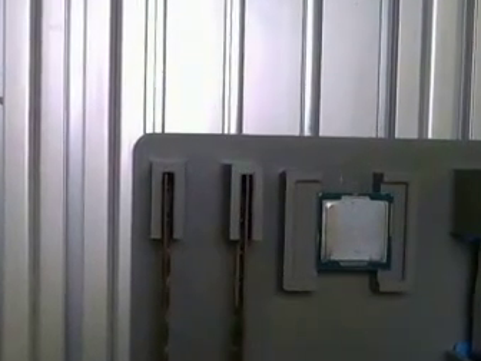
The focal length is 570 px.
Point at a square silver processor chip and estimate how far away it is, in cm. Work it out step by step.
Position in the image: (352, 219)
Endpoints: (355, 195), (355, 268)
Apparent span = 268 - 195 = 73 px
Real span ≈ 3.5 cm
Depth = focal length · real span / apparent span = 570 · 3.5 / 73 = 27.3 cm
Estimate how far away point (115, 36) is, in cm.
27.9
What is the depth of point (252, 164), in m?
0.257
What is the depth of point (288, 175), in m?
0.268
